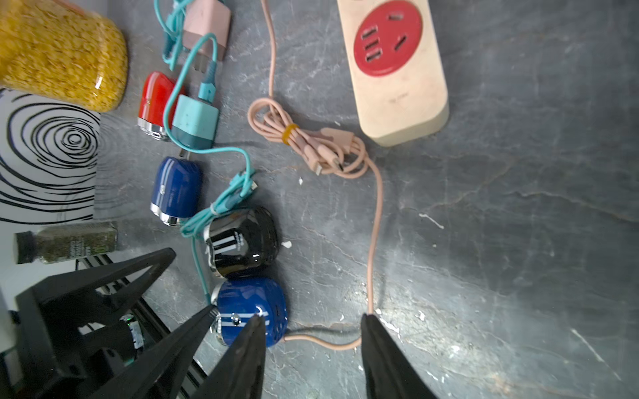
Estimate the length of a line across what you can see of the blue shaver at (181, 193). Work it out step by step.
Actual size ≈ 4.9 cm
Opposite edges: (153, 188), (198, 196)
Apparent size = √((198 - 153)² + (196 - 188)²) = 46 px
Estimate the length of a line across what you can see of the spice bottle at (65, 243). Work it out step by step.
Actual size ≈ 5.0 cm
Opposite edges: (62, 225), (68, 259)
Apparent size = √((68 - 62)² + (259 - 225)²) = 35 px
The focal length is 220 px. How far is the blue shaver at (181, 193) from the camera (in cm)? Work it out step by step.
Depth = focal length × actual size / apparent size = 220 × 4.9 / 46 = 23.4 cm
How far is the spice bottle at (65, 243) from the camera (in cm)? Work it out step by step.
Depth = focal length × actual size / apparent size = 220 × 5.0 / 35 = 31.4 cm
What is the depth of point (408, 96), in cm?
12.0
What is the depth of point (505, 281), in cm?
12.3
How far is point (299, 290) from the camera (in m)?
0.20
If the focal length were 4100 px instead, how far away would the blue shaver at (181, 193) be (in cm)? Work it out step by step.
Depth = focal length × actual size / apparent size = 4100 × 4.9 / 46 = 436.7 cm
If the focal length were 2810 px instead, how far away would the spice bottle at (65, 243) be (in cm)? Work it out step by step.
Depth = focal length × actual size / apparent size = 2810 × 5.0 / 35 = 401.4 cm
